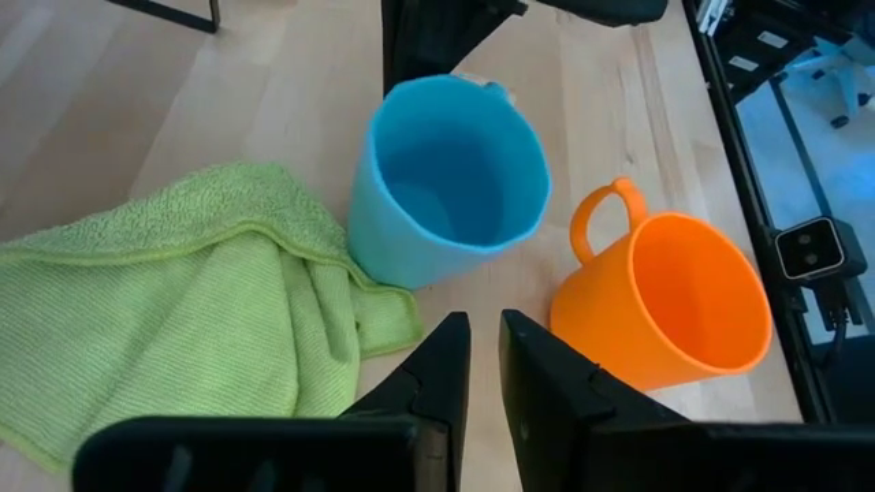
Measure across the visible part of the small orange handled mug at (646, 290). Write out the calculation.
True size ≈ 12.1 cm
Edges: (570, 245), (761, 359)
Size in pixels = √((761 - 570)² + (359 - 245)²) = 222 px
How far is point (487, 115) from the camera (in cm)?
21.6
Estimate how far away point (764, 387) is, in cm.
32.4
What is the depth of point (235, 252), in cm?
21.4
